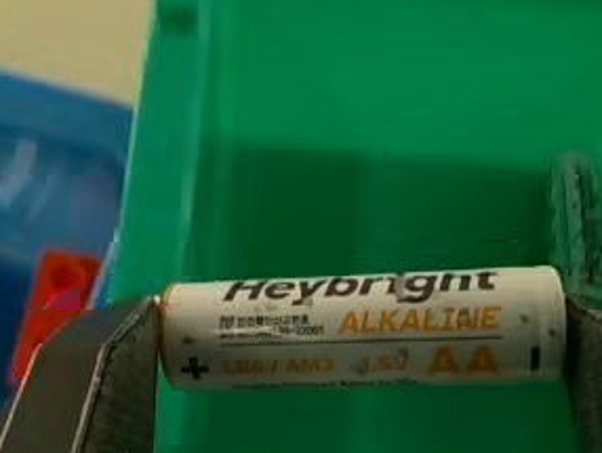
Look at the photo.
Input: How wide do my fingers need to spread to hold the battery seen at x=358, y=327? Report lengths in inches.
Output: 0.5 in
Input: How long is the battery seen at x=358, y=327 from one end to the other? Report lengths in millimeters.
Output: 46 mm
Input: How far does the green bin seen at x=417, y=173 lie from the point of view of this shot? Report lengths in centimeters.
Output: 21.0 cm
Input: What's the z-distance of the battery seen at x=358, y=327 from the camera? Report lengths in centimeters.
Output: 9.7 cm
